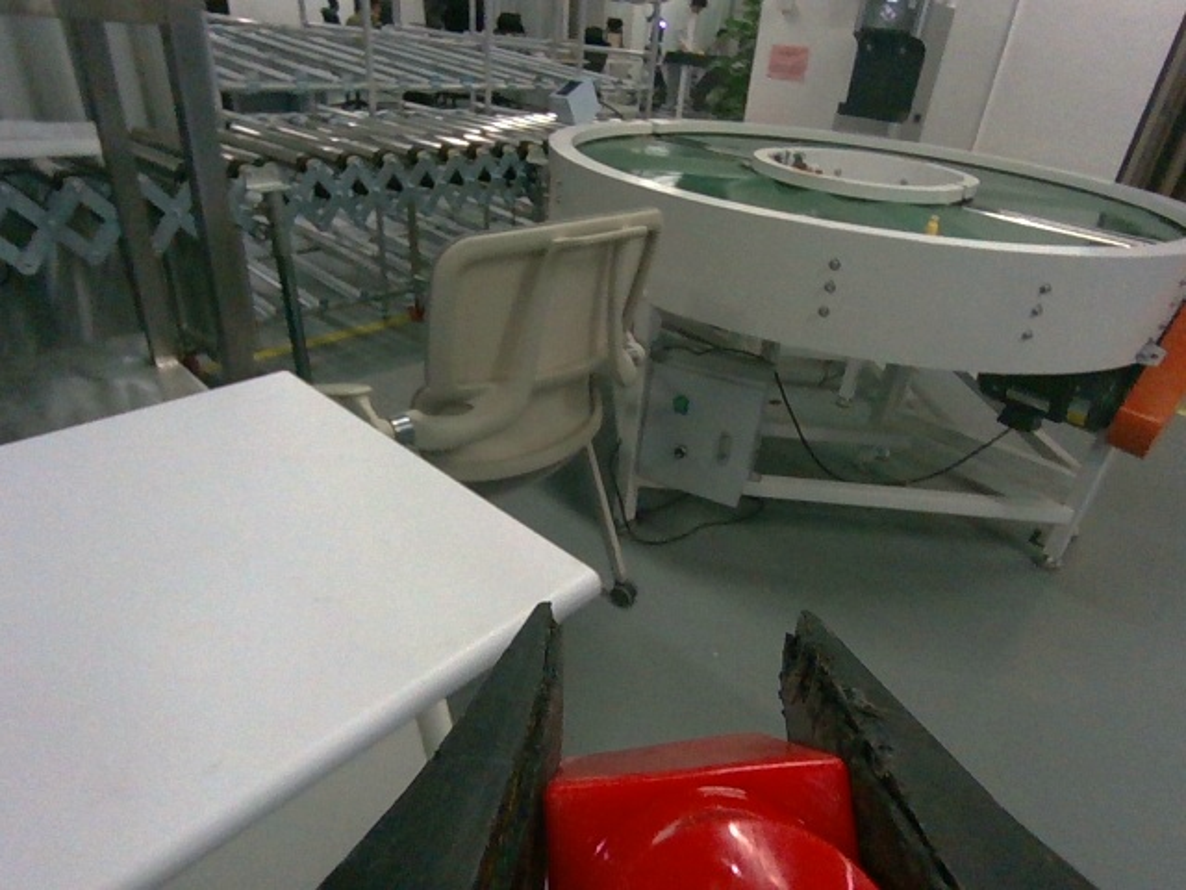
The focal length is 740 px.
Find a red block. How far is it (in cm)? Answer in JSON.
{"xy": [727, 811], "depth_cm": 6.9}
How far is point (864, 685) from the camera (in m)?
0.081
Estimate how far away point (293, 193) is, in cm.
174.1
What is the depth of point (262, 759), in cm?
41.0
